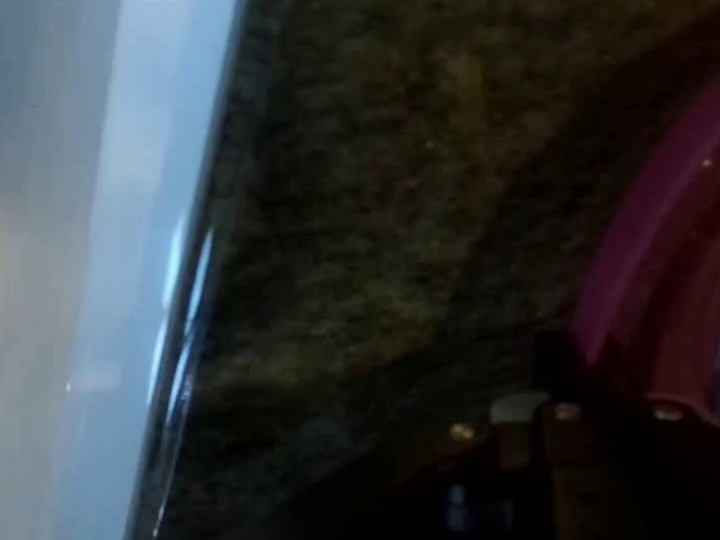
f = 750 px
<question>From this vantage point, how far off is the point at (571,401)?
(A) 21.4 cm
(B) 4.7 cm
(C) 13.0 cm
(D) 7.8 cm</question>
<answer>(C)</answer>
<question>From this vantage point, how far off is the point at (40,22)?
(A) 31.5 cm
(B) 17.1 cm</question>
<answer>(A)</answer>
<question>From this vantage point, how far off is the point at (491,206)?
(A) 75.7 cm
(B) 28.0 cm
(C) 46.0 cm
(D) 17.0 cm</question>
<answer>(D)</answer>
